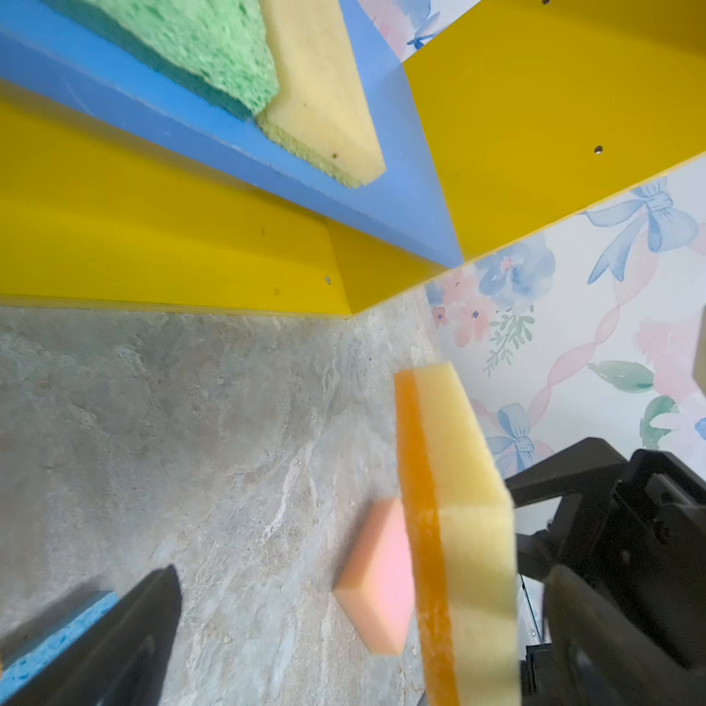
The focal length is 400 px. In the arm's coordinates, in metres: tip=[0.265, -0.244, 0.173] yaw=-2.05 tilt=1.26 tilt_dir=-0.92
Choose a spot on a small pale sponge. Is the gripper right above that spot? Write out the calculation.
Small pale sponge: pixel (376, 582)
Going straight down, the gripper lands at: (357, 591)
Error right in the image ≈ 0.211 m
Error up in the image ≈ 0.026 m
Image right, in the arm's axes = (cos(yaw), sin(yaw)) = (cos(-2.05), sin(-2.05)) = (-0.461, -0.887)
Image up, in the arm's axes = (-sin(yaw), cos(yaw)) = (0.887, -0.461)
Move = error right × image right + error up × image up = 0.211 × (-0.461, -0.887) + 0.026 × (0.887, -0.461) = (-0.074, -0.199) m
Target = tip + move = (0.265, -0.244) + (-0.074, -0.199) = (0.191, -0.443) m
Length of the move = √((-0.074)² + (-0.199)²) = 0.212 m
Lined up (within 0.02 m)? 0.212 ≥ 0.02, so no
